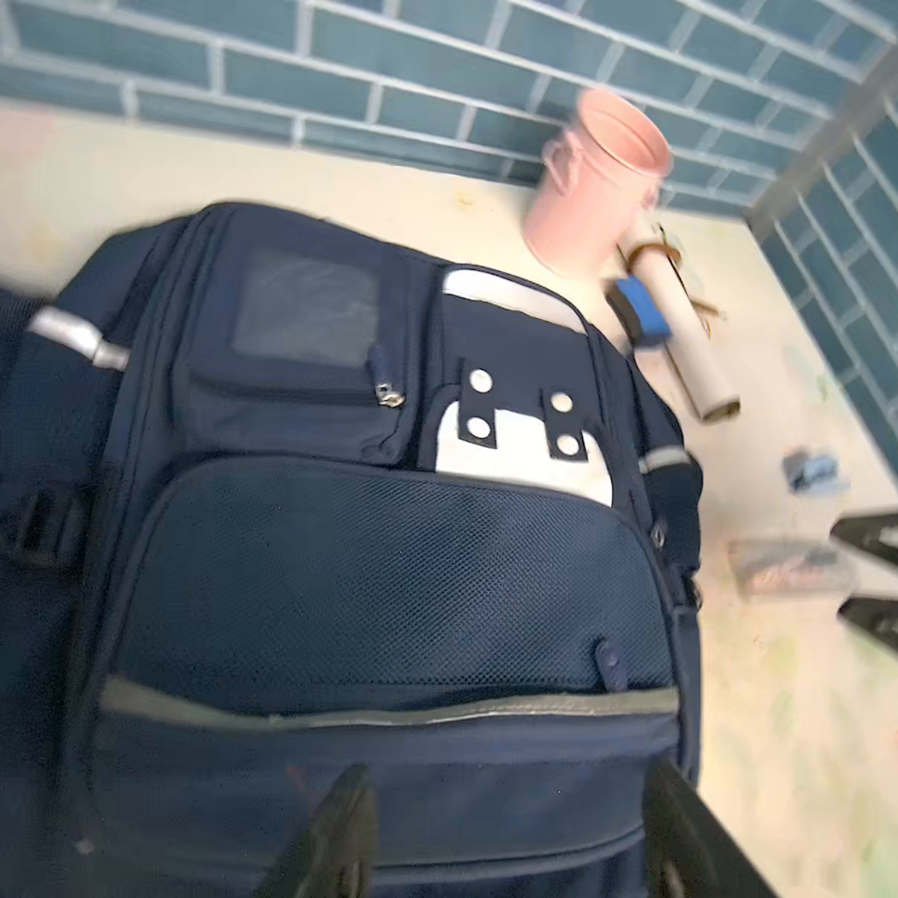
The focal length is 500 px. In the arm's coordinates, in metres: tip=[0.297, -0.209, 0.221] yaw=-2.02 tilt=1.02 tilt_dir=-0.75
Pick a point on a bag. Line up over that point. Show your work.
Bag: pixel (327, 481)
Spot straight below the gripper: (324, 776)
Error right in the picture: about -0.030 m
Error up in the picture: about 0.113 m
Picture right, in the arm's axes = (cos(yaw), sin(yaw)) = (cos(-2.02), sin(-2.02)) = (-0.434, -0.901)
Picture up, in the arm's axes = (-sin(yaw), cos(yaw)) = (0.901, -0.434)
Move = error right * picture right + error up * picture up = -0.030 * (-0.434, -0.901) + 0.113 * (0.901, -0.434) = (0.115, -0.022) m
New position = tip + move = (0.297, -0.209) + (0.115, -0.022) = (0.412, -0.231) m
Length of the move = sqrt(0.115^2 + (-0.022)^2) = 0.117 m
Already lined up (within 0.02 m)? 0.117 >= 0.02, so no
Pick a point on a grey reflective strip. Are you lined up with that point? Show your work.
Grey reflective strip: pixel (57, 325)
Spot straight below the gripper: (324, 776)
Error right in the picture: about -0.161 m
Error up in the picture: about 0.182 m
Picture right, in the arm's axes = (cos(yaw), sin(yaw)) = (cos(-2.02), sin(-2.02)) = (-0.434, -0.901)
Picture up, in the arm's axes = (-sin(yaw), cos(yaw)) = (0.901, -0.434)
Move = error right * picture right + error up * picture up = -0.161 * (-0.434, -0.901) + 0.182 * (0.901, -0.434) = (0.234, 0.066) m
New position = tip + move = (0.297, -0.209) + (0.234, 0.066) = (0.531, -0.143) m
Length of the move = sqrt(0.234^2 + 0.066^2) = 0.243 m
Lined up (within 0.02 m)? 0.243 >= 0.02, so no
